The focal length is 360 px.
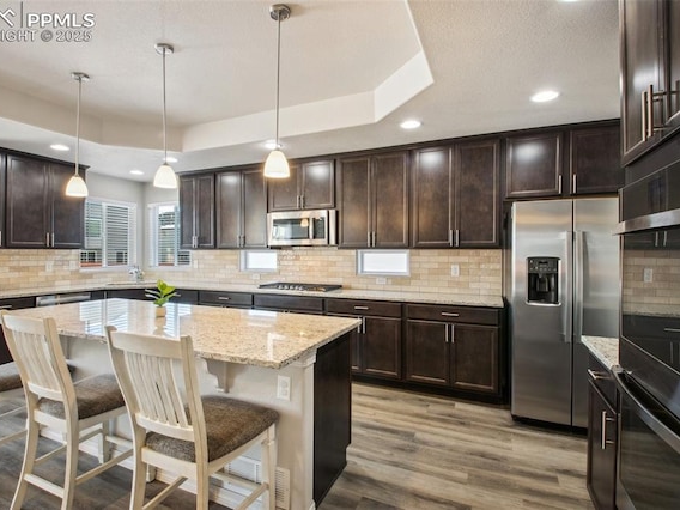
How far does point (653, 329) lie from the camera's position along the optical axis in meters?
1.17

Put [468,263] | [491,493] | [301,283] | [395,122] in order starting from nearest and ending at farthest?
[491,493], [395,122], [468,263], [301,283]

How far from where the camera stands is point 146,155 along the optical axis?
4148 mm

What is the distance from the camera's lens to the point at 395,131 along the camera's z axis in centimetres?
339

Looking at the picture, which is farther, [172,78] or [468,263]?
[468,263]

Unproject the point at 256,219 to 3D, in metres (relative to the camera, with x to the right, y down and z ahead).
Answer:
(-1.07, -0.45, 4.63)

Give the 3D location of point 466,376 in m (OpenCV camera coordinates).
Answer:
(1.14, 1.10, 3.36)

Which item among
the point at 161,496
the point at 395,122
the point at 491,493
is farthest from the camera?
the point at 395,122

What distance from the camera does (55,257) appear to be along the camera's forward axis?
4.62 metres

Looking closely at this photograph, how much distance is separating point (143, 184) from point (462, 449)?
578 centimetres

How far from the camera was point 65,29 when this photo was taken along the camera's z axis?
7.41ft

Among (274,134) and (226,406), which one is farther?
(274,134)

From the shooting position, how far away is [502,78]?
2.36m

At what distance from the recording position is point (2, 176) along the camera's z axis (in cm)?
382

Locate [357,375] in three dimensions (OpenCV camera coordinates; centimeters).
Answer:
(18, 125, 381)

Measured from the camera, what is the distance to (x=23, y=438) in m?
2.53

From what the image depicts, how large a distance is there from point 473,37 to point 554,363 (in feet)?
7.82

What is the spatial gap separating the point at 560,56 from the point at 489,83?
427mm

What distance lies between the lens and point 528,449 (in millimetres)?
2587

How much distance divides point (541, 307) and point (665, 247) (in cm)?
196

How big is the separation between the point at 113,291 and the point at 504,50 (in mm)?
4888

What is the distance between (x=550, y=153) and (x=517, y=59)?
57.3 inches
